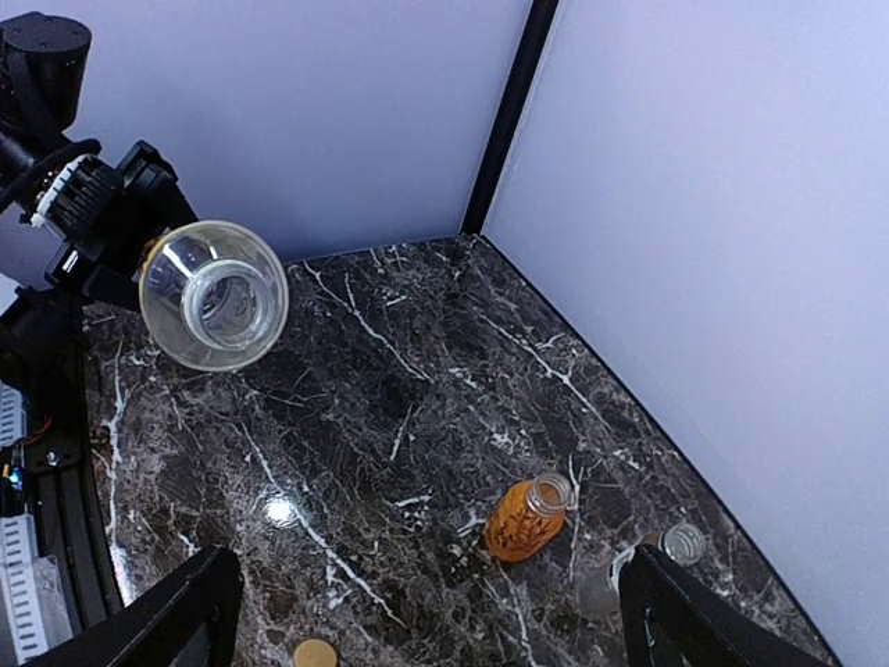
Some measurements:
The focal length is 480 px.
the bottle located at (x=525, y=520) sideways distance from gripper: Right: 3 in
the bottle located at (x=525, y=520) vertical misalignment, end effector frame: Down: 9 in
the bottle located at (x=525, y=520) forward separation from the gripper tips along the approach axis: 9 in
